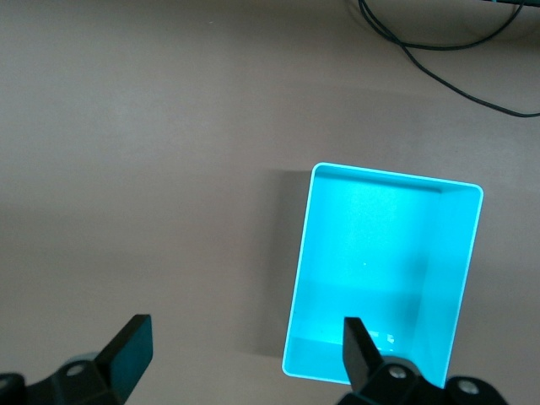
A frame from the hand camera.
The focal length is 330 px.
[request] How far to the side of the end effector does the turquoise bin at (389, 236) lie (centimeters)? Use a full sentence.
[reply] In the left-right direction, the turquoise bin at (389, 236) is displaced from the claw by 21.1 centimeters to the right.
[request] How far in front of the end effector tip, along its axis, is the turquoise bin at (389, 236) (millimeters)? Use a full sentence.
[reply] The fingertips would draw even with the turquoise bin at (389, 236) after a forward move of 379 millimeters.
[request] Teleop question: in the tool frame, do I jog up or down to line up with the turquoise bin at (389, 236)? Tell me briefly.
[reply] Go down.
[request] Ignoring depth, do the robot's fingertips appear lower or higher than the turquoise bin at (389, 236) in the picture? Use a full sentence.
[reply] In the picture, the robot's fingertips appear lower than the turquoise bin at (389, 236).
